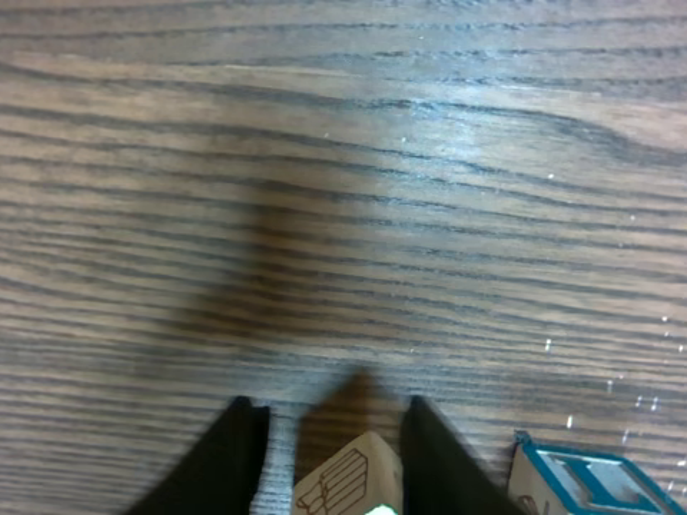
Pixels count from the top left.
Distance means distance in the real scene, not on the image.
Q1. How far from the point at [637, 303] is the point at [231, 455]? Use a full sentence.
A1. The actual distance between the point at [231, 455] and the point at [637, 303] is close to 4.3 inches.

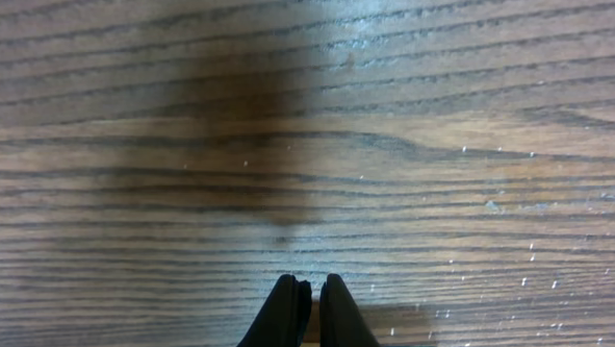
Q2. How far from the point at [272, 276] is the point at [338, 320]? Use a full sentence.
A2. The actual distance between the point at [338, 320] and the point at [272, 276] is close to 2.3 inches.

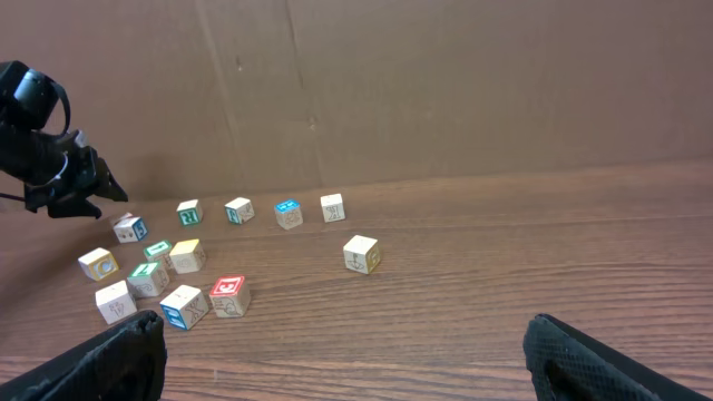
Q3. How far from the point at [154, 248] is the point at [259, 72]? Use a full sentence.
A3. The actual distance between the point at [259, 72] and the point at [154, 248] is close to 12.2 inches.

